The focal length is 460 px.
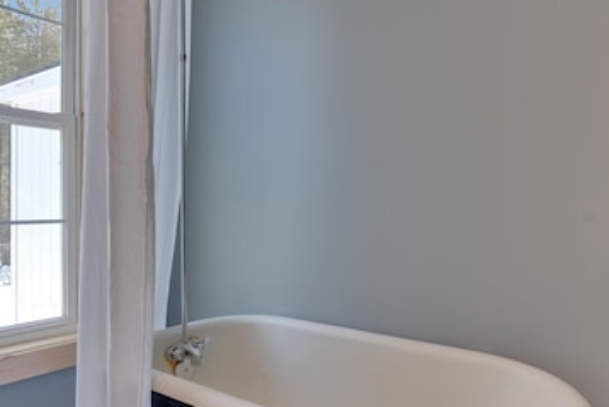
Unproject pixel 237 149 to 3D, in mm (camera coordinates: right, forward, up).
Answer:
(-287, 1999, 236)

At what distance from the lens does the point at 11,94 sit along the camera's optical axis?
1.79 meters

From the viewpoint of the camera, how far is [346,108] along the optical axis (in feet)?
5.58

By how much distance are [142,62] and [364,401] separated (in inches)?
46.9

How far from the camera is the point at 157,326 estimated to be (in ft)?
5.70

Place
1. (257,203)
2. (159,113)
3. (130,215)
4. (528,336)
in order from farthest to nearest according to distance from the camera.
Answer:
(257,203) > (159,113) > (528,336) > (130,215)

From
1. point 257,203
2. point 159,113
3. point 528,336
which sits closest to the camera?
point 528,336

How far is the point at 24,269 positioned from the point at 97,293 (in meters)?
0.94

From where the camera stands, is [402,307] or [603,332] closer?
[603,332]

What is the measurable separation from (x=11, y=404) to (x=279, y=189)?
1.24 meters

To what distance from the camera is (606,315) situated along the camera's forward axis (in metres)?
1.24

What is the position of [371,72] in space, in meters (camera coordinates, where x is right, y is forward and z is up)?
(0.24, 1.64, 0.47)

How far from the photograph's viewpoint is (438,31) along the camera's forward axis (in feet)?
4.92

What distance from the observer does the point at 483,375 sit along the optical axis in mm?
1270

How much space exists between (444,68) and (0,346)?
6.09 feet

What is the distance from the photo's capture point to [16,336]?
178 centimetres

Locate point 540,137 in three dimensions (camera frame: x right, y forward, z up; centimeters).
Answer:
(69, 133, 19)

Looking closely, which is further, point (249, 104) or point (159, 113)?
point (249, 104)

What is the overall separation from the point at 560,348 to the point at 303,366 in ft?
2.67

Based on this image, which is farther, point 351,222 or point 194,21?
point 194,21

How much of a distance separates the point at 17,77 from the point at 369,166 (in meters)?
1.40

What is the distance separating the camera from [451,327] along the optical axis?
4.87ft

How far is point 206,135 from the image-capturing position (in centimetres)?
210
